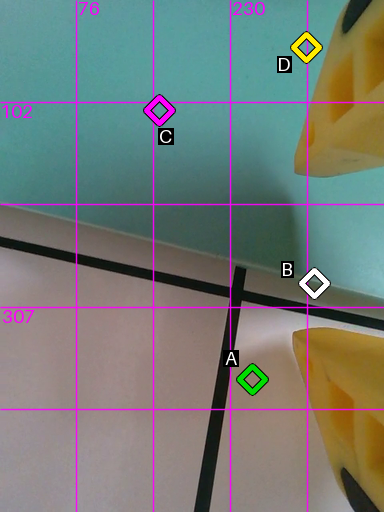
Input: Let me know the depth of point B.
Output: 0.111 m
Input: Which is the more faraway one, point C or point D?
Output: Point D
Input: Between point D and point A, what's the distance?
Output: 0.152 m
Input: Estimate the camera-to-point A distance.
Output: 0.097 m
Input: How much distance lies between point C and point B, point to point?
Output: 0.086 m
